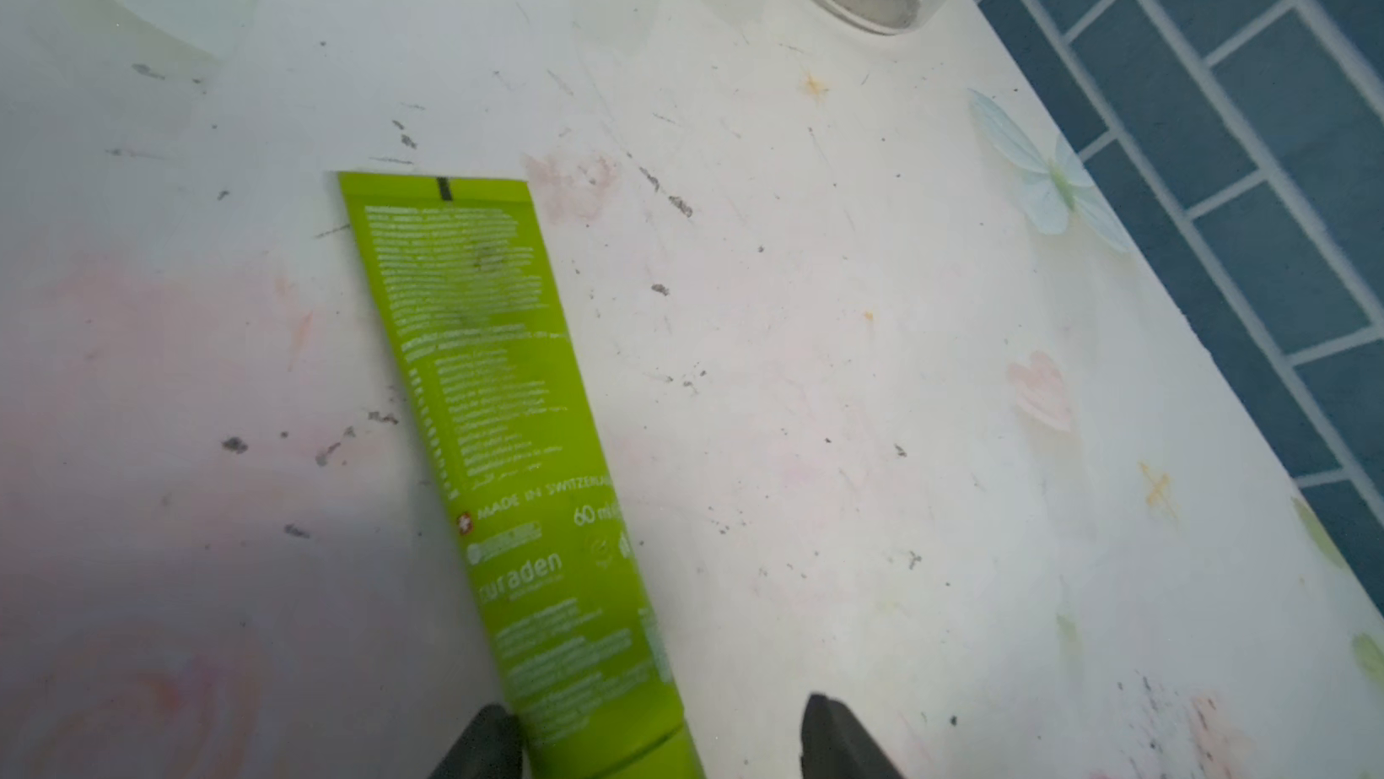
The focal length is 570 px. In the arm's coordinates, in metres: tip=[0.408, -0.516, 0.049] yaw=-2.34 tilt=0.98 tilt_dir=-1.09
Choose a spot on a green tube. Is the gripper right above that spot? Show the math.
Green tube: at (449, 236)
Where the gripper would land: (646, 692)
Error right in the image ≈ -0.045 m
Error up in the image ≈ 0.088 m
Image right, in the arm's axes = (cos(yaw), sin(yaw)) = (cos(-2.34), sin(-2.34)) = (-0.696, -0.718)
Image up, in the arm's axes = (-sin(yaw), cos(yaw)) = (0.718, -0.696)
Move = error right × image right + error up × image up = -0.045 × (-0.696, -0.718) + 0.088 × (0.718, -0.696) = (0.095, -0.029) m
Goal = tip + move = (0.408, -0.516) + (0.095, -0.029) = (0.503, -0.545) m
Length of the move = √(0.095² + (-0.029)²) = 0.099 m
Lined up (within 0.02 m)? 0.099 ≥ 0.02, so no
